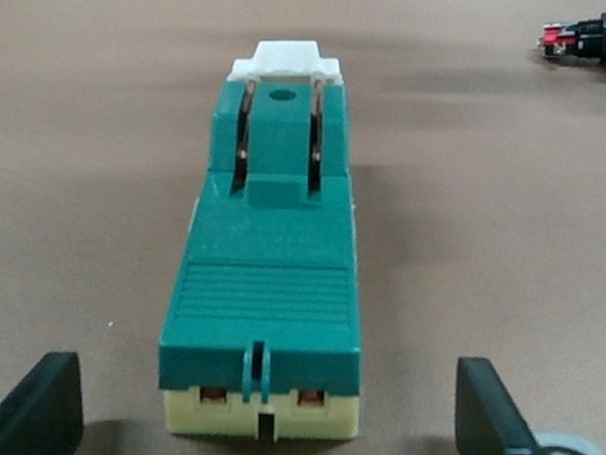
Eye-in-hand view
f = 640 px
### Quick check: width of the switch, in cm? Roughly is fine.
roughly 4 cm

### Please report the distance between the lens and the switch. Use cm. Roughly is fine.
roughly 16 cm

